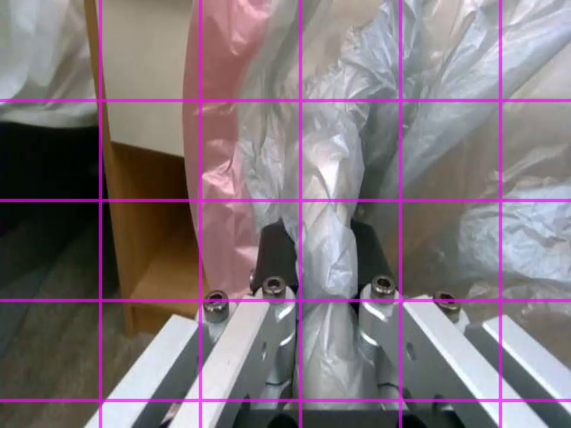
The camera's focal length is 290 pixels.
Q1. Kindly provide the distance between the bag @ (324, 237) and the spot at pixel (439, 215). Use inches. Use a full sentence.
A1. The direct distance between the bag @ (324, 237) and the spot at pixel (439, 215) works out to 3.7 inches.

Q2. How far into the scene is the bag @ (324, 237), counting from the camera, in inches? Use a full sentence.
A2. From the viewpoint of this photo, the bag @ (324, 237) is 3.9 inches away.

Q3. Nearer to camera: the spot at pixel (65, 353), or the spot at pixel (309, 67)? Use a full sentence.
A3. Of the spot at pixel (65, 353) and the spot at pixel (309, 67), the one in front from the camera's view is the spot at pixel (309, 67).

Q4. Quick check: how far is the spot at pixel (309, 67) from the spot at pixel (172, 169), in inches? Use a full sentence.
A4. In the real scene, the spot at pixel (309, 67) and the spot at pixel (172, 169) are separated by 20.1 inches, point to point.

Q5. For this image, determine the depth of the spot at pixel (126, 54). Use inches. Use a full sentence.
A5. The distance from the camera to the spot at pixel (126, 54) is 12.8 inches.

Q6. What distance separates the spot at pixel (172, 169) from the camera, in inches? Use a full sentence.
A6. The camera sees the spot at pixel (172, 169) at a depth of 23.1 inches.

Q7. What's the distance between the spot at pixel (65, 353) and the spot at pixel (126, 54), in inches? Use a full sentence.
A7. The spot at pixel (65, 353) and the spot at pixel (126, 54) are 15.5 inches apart.

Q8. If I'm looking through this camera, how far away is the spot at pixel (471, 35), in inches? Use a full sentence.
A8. In camera coordinates, the spot at pixel (471, 35) has a depth of 5.3 inches.

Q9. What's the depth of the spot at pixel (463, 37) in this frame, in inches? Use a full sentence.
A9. The spot at pixel (463, 37) is at a depth of 5.3 inches.

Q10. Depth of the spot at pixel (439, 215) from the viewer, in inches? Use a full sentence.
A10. In camera coordinates, the spot at pixel (439, 215) has a depth of 6.3 inches.

